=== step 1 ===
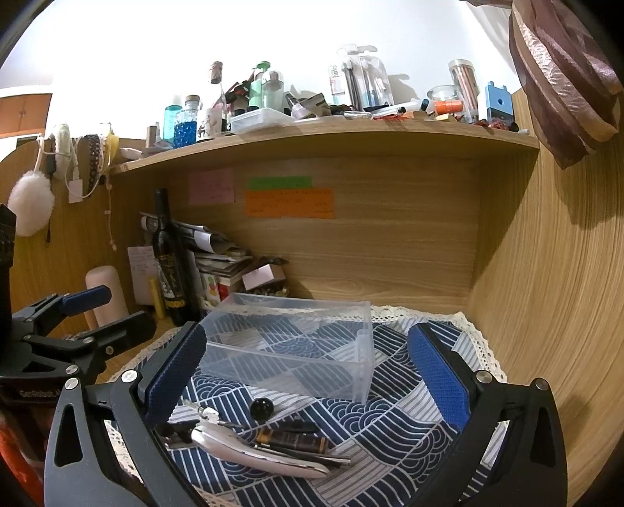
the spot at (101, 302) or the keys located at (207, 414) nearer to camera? The nearer to the camera, of the spot at (101, 302) and the keys located at (207, 414), is the spot at (101, 302).
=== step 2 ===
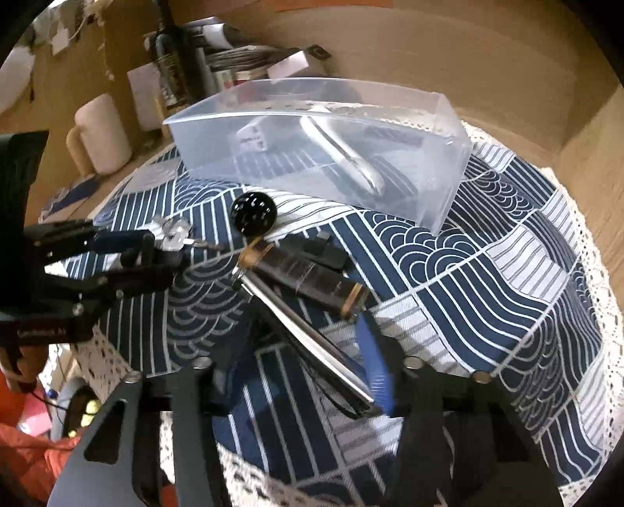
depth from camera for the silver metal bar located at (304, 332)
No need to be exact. Seen from the camera, the silver metal bar located at (304, 332) lies at a depth of 11 centimeters.
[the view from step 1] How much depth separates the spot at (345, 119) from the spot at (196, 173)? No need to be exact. Behind the spot at (345, 119), at a greater camera distance, sits the spot at (196, 173), by 31 centimeters.
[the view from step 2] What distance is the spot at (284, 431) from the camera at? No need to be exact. From the lens, the spot at (284, 431) is about 9 centimeters away.
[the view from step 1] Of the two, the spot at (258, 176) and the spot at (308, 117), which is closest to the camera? Of the spot at (258, 176) and the spot at (308, 117), the camera is closer to the spot at (308, 117).
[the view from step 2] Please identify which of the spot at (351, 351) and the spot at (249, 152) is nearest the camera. Weighing the spot at (351, 351) against the spot at (249, 152) for camera distance, the nearer is the spot at (351, 351).
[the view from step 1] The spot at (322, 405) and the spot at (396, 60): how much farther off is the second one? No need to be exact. Subtracting the depth of the spot at (322, 405) from that of the spot at (396, 60) gives 10 centimeters.
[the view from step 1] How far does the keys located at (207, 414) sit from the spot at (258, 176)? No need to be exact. The distance of the spot at (258, 176) from the keys located at (207, 414) is about 47 centimeters.
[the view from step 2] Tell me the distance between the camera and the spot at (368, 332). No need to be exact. The range from the camera to the spot at (368, 332) is 9 centimeters.
